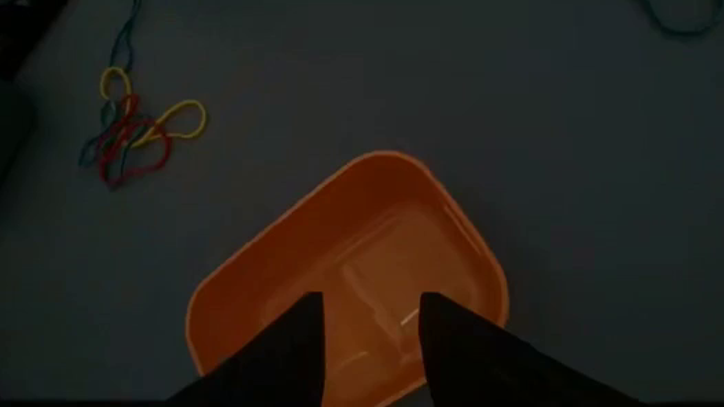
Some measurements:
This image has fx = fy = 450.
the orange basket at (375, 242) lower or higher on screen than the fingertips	higher
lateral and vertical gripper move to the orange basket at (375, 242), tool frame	1 centimetre right; 4 centimetres down
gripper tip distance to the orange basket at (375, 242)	16 centimetres
